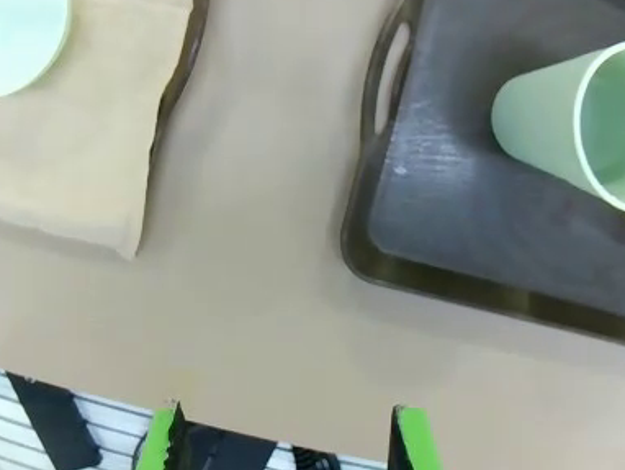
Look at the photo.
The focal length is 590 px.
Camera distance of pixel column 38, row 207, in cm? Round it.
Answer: About 41 centimetres.
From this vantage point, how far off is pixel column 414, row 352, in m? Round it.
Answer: About 0.46 metres.
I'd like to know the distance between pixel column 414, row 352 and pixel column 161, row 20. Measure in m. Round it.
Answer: About 0.32 metres.
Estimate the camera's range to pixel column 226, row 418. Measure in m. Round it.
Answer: About 0.47 metres.
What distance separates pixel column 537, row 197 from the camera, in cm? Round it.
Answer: About 44 centimetres.
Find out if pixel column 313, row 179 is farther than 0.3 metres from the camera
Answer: Yep.
